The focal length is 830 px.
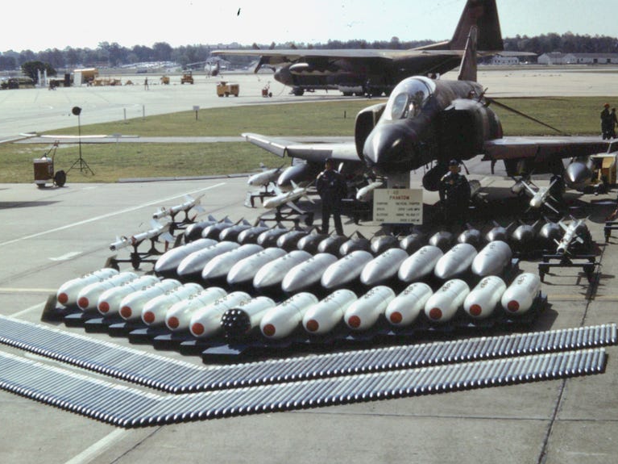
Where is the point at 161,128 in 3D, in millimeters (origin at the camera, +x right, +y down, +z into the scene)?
(-12274, -8584, 69136)

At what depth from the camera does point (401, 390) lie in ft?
43.2

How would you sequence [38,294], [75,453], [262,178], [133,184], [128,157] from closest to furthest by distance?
[75,453] → [38,294] → [262,178] → [133,184] → [128,157]

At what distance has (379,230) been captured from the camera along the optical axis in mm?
25795

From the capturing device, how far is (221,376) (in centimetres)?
1416

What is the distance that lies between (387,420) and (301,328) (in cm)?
409

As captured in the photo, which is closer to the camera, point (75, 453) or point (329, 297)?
point (75, 453)

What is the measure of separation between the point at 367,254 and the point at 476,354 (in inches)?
197

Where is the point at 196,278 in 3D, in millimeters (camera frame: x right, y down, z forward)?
(-2613, 1083, 19216)

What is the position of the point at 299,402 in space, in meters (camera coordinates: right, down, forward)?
(-0.15, 2.65, 12.91)

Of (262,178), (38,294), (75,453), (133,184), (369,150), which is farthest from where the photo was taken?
(133,184)

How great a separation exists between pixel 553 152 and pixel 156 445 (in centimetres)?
2069

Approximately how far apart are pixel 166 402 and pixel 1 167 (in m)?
37.9

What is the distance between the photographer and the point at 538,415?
12002 mm

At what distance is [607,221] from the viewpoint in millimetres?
24443

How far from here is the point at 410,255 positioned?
64.3 feet

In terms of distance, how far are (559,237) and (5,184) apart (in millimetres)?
28784

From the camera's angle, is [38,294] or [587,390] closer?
[587,390]

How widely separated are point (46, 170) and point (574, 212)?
78.1ft

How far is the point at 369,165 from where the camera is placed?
77.5 ft

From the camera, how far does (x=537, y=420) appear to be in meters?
11.8

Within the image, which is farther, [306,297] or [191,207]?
[191,207]

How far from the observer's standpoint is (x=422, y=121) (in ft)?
81.5
